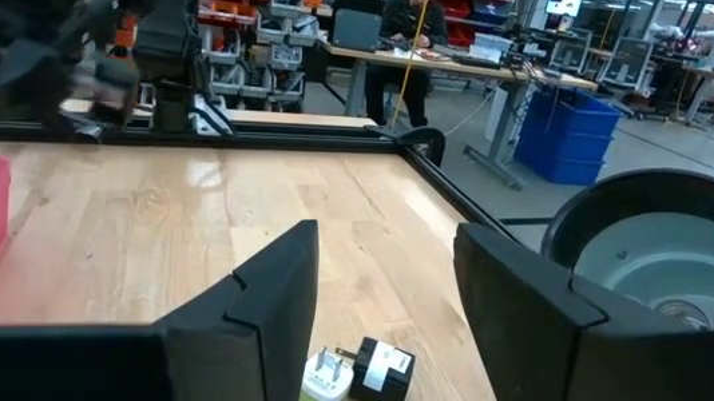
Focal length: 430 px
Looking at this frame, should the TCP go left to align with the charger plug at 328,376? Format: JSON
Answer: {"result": true}
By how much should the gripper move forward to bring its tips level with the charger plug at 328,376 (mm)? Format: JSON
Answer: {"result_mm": 104}
